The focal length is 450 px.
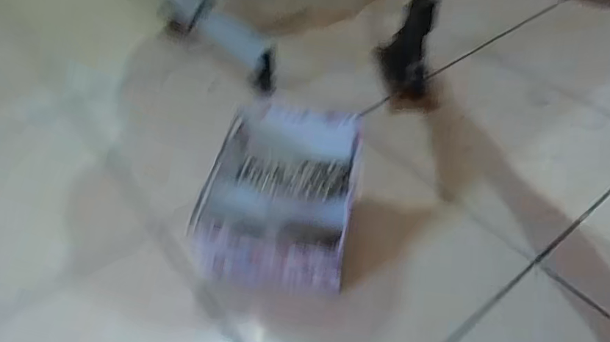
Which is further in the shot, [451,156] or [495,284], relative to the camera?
[451,156]

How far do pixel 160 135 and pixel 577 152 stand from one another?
851mm

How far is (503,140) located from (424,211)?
0.246m

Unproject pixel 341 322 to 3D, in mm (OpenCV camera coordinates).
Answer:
(48, 201, 591)

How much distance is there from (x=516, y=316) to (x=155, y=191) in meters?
0.716

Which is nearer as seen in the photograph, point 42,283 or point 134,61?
point 42,283

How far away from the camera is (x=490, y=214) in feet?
2.345

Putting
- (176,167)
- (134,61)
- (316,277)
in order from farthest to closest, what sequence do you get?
(134,61)
(176,167)
(316,277)

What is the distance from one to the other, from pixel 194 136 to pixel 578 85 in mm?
820

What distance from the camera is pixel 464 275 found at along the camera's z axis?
2.121ft

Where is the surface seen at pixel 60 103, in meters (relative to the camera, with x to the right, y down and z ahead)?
(-0.533, -0.147, 0.973)

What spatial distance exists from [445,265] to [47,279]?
1.955ft

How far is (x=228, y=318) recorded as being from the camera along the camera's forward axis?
1.925 ft

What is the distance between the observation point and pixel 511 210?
72.0 centimetres

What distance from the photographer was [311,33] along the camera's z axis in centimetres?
135.7

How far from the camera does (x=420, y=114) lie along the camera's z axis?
864 mm

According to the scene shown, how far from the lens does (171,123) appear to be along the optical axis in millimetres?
1039

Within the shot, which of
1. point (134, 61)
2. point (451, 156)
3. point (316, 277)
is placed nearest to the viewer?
point (316, 277)

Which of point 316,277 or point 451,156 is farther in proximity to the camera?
point 451,156

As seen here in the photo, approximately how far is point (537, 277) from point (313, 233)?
324 mm

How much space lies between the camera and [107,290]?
68.0 centimetres

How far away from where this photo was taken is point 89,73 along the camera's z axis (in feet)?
3.425

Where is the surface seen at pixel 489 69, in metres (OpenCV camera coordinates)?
(0.398, -0.219, 0.962)
